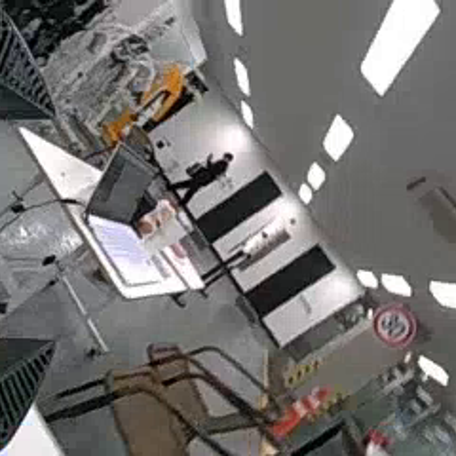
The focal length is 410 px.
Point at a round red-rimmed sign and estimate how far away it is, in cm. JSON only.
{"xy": [394, 318], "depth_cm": 447.9}
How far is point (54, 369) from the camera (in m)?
1.831
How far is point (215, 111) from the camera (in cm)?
840.1
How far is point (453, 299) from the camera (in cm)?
510.0
